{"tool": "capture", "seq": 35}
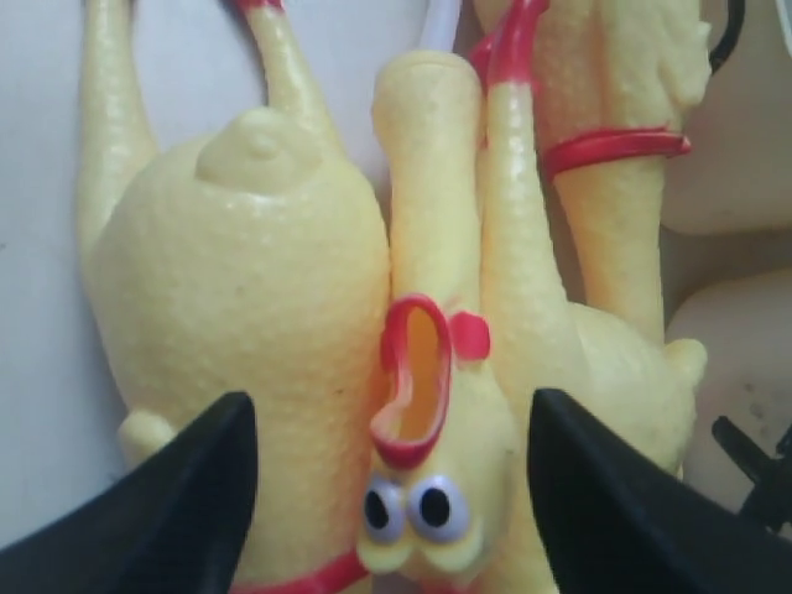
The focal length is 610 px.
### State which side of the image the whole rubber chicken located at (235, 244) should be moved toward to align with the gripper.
Right.

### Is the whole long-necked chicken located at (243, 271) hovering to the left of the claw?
Yes.

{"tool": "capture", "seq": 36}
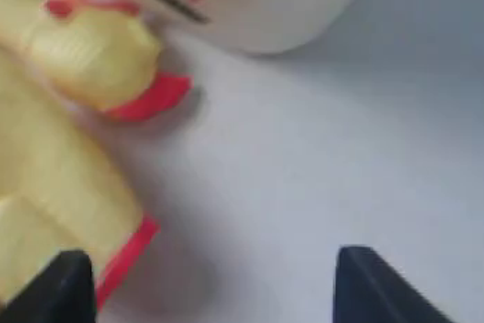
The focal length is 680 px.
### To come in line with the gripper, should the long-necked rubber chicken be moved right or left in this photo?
Right.

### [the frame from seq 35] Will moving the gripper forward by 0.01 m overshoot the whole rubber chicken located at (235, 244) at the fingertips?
No.

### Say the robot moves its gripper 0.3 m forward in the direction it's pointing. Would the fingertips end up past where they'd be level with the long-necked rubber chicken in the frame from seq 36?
Yes.

